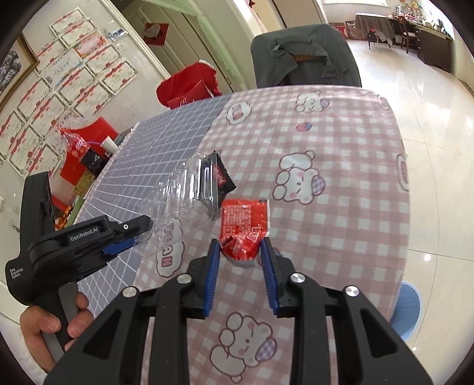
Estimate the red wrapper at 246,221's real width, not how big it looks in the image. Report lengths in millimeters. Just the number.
35
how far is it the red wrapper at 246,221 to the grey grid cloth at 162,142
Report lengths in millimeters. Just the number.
437
